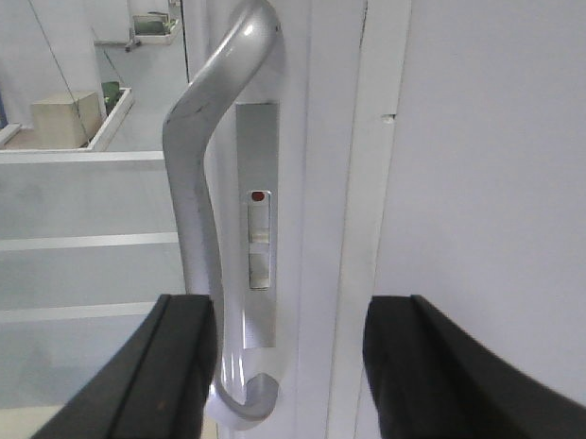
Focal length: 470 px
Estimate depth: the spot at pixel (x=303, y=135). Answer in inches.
11.9 inches

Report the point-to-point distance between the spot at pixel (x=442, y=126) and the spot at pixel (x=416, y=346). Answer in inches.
10.0 inches

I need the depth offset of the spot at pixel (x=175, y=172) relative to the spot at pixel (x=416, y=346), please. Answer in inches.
6.2 inches

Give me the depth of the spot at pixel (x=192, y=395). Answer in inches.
3.3 inches

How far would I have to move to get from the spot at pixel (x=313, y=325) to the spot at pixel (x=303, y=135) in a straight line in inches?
6.2 inches

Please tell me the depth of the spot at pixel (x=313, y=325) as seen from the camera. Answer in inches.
14.7 inches

